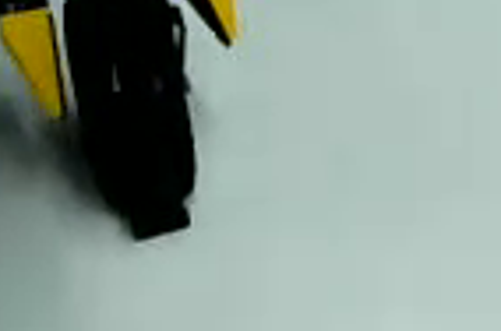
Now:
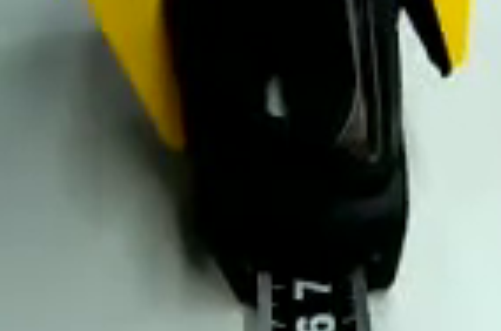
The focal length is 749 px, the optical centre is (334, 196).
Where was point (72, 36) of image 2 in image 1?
out of view
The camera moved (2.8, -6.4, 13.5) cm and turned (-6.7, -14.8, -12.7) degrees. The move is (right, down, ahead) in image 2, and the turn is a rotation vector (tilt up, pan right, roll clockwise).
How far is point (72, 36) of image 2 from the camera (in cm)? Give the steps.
Same point in image 1: out of view, so can't triangulate
Estimated depth ≈ 25.5 cm
